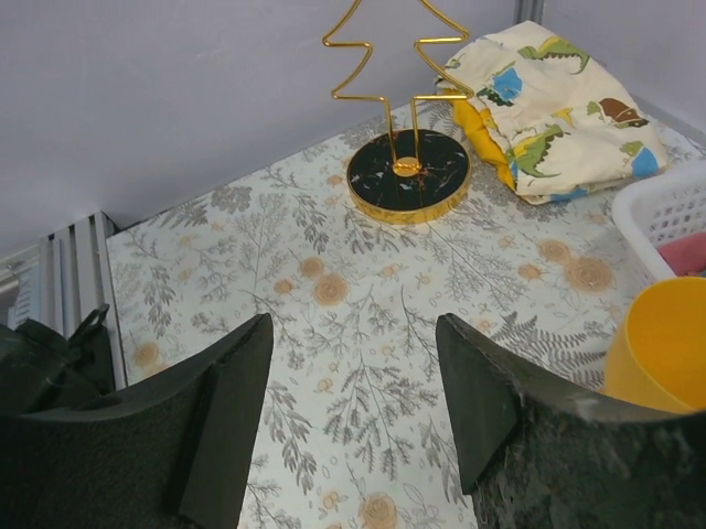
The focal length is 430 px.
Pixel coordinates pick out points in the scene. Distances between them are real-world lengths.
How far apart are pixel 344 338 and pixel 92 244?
0.392 metres

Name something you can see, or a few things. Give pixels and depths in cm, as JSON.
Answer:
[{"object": "dinosaur-print cloth", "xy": [552, 99], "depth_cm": 52.6}]

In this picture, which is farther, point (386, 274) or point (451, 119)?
point (451, 119)

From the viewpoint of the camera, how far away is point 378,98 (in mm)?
467

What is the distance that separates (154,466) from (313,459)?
1.099 feet

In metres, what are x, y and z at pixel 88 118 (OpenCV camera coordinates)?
(-0.334, -0.188, 0.531)

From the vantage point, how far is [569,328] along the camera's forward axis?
40.1cm

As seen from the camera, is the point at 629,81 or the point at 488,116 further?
the point at 629,81

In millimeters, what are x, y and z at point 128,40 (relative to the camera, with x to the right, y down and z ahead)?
(-263, -265, 492)

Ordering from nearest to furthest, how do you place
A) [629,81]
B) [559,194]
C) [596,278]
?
[596,278] < [559,194] < [629,81]

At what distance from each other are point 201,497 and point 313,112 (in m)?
0.636

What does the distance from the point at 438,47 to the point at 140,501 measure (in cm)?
73.1

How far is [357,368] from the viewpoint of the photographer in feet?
1.360

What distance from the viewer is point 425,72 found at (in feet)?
2.252

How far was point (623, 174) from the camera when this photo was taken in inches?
17.67

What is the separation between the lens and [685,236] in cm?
37.7

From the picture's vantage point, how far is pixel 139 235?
0.577m

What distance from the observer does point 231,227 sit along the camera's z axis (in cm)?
55.6
